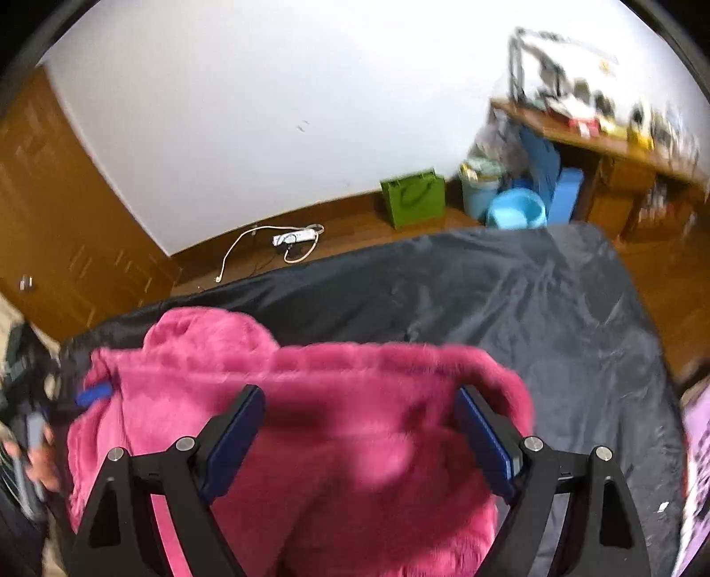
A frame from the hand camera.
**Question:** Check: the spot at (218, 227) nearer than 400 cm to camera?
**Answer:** yes

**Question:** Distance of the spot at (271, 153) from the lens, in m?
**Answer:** 1.216 m

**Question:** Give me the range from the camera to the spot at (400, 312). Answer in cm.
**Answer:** 26.9 cm

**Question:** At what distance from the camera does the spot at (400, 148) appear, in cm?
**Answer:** 125.0 cm

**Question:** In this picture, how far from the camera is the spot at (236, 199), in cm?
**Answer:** 141.0 cm

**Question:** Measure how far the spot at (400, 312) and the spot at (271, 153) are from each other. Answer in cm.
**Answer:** 134.2 cm

